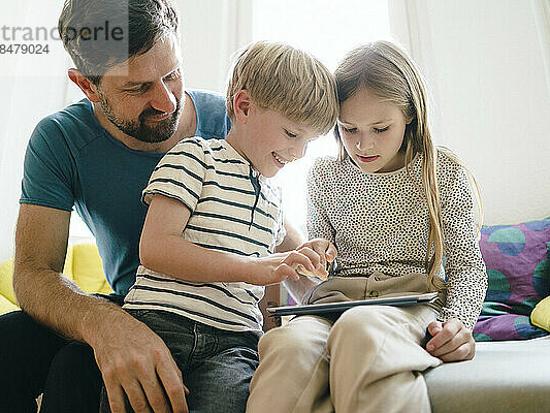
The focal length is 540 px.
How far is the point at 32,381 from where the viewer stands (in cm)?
107

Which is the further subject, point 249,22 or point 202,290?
point 249,22

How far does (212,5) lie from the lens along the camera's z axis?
8.56 feet

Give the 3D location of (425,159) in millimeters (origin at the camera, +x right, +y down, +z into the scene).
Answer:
(345, -108, 1234)

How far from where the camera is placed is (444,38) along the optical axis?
91.3 inches

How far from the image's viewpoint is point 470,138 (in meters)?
2.21

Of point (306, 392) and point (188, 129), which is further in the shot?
point (188, 129)

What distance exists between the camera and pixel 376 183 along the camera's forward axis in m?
1.28

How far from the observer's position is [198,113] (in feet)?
4.65

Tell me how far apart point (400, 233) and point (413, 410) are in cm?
55

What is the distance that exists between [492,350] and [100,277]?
1.69m

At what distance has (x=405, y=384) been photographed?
30.1 inches

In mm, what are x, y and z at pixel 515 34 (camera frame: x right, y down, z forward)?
(995, -711, 2224)

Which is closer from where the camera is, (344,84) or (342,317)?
(342,317)

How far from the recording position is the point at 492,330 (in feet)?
5.12

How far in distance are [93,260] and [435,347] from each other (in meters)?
1.75

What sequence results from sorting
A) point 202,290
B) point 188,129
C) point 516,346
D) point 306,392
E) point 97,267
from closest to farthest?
point 306,392 → point 202,290 → point 516,346 → point 188,129 → point 97,267

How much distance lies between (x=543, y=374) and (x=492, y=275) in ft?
3.44

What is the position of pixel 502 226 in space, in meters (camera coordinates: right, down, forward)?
(0.82, 0.07, 1.93)

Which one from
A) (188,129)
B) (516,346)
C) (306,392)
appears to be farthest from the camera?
(188,129)

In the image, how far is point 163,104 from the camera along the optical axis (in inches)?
48.2

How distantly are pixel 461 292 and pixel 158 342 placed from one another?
64 cm

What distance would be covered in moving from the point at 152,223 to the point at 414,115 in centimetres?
67
